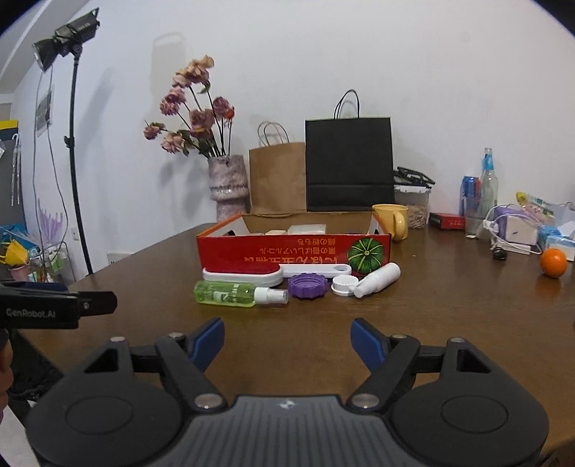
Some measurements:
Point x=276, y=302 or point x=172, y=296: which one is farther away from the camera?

point x=172, y=296

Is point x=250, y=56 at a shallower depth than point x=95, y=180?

yes

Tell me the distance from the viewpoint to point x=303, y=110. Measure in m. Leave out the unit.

0.799

